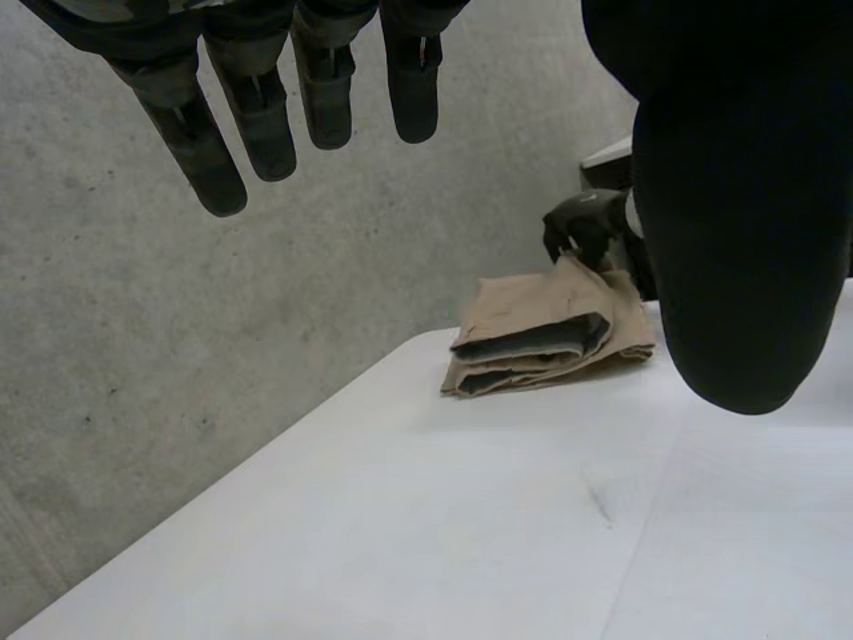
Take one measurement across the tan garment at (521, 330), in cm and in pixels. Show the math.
Physical size ≈ 22.8 cm
Endpoints: (453, 349), (639, 299)
Apparent size = √((639 - 453)² + (349 - 299)²) = 193 px
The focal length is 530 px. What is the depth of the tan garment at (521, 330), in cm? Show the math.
Distance from the camera = focal length · physical size / apparent size = 530 · 22.8 / 193 = 62.6 cm
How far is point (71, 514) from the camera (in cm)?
56.4
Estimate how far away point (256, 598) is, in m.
0.42
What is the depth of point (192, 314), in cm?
68.5
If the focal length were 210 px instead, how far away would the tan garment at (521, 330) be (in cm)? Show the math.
Distance from the camera = focal length · physical size / apparent size = 210 · 22.8 / 193 = 24.8 cm
